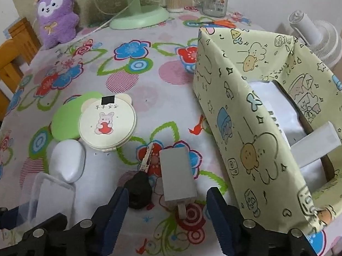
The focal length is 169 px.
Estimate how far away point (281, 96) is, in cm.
20.6
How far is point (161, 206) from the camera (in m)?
0.161
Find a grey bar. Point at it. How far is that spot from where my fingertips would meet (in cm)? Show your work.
Where the fingertips would meet: pixel (168, 194), depth ≈ 12.9 cm
Grey bar: pixel (176, 177), depth ≈ 13.7 cm
Forward = object depth - fingertip depth = 13.7 - 12.9 = 0.8 cm
Right of the fingertips ≈ 0.7 cm
Down from the fingertips ≈ -1.3 cm
Straight-line distance = √(forward² + right² + down²) = √(0.8² + 0.7² + (-1.3)²) = 1.7 cm
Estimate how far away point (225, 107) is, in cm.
12.9
